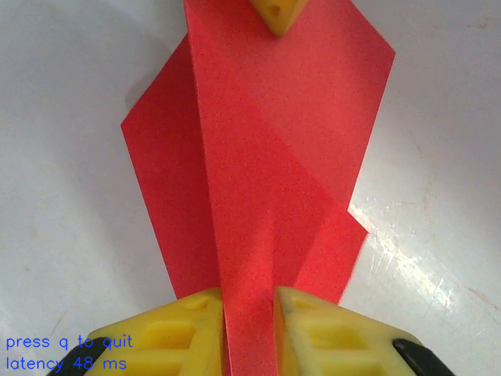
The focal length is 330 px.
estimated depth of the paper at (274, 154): 127 millimeters.
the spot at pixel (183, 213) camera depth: 119 millimeters.
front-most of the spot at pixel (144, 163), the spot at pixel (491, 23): The spot at pixel (144, 163).
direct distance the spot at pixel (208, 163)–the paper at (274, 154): 26 millimeters.
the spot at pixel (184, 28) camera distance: 155 millimeters.
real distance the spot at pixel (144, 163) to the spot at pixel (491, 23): 209 millimeters.
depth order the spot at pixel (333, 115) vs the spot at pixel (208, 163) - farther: The spot at pixel (333, 115).
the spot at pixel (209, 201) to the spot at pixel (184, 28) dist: 90 millimeters.
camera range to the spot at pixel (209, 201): 118 millimeters.
